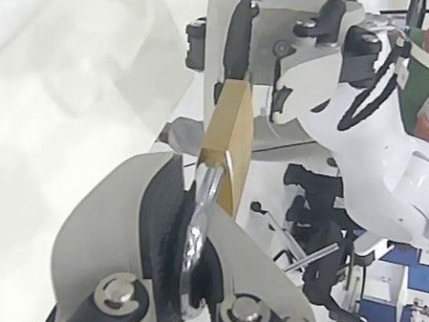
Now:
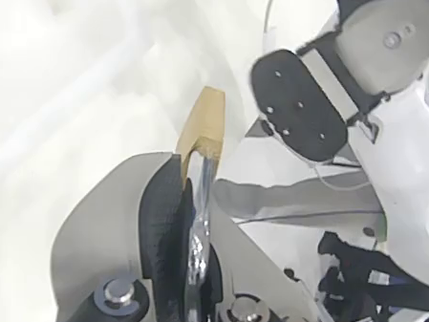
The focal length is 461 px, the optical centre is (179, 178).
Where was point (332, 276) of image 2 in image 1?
[299, 205]
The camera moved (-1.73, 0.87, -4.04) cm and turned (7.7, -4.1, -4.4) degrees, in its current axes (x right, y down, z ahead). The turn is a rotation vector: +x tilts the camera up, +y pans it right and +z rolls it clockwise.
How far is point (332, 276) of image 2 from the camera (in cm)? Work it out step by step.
In image 1: (299, 205)
Lens distortion: small
With the camera's turn undone = (299, 205) rotated by (-7.7, 4.1, 4.4) degrees = (333, 280)
Shift in y = 280 − 276 = 4 px, too small to triangulate
Estimated depth ≈ 271.3 cm
